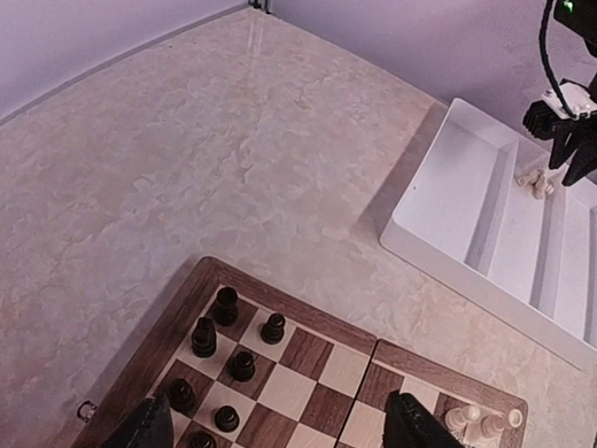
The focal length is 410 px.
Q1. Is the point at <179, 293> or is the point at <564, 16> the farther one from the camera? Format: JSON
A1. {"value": "point at <564, 16>"}

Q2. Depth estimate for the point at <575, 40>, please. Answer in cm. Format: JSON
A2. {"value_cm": 44.2}

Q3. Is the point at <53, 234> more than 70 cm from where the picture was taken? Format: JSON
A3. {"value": false}

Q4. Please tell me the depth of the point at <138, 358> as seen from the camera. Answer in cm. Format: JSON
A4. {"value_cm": 24.3}

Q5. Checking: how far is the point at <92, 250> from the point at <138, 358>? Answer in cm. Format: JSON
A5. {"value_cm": 11.5}

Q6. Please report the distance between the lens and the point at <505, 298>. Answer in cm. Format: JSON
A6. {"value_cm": 32.5}

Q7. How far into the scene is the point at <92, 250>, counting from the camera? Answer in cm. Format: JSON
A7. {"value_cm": 30.9}

